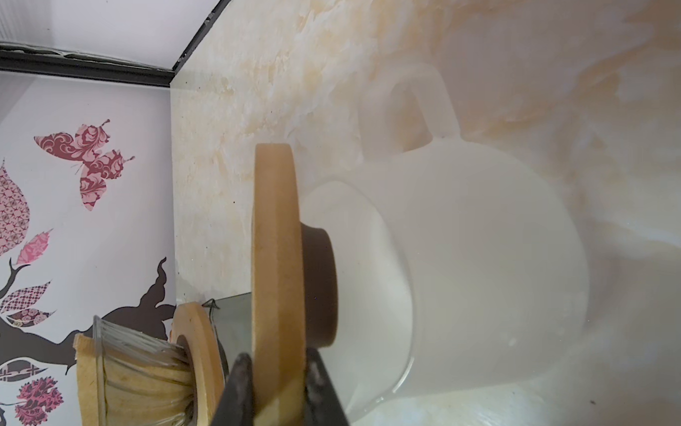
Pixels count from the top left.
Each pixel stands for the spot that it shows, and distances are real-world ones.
The direct distance between point (277,306) and point (246,130) works out to 0.339m.
In terms of distance to the camera, between point (246,130) and point (640,137) the larger belongs to point (246,130).
Between point (509,413) and point (277,306), the nearer to the camera turns out to be point (277,306).
Measured point to point, point (46,127) and point (640,137) are 0.845m apart.
The segment joining point (645,208) and point (491,67) has a length of 0.077m.
Along the camera's viewing axis, point (491,67) is 0.169m out.
Along the camera's viewing axis, point (46,127) is 0.581m out.
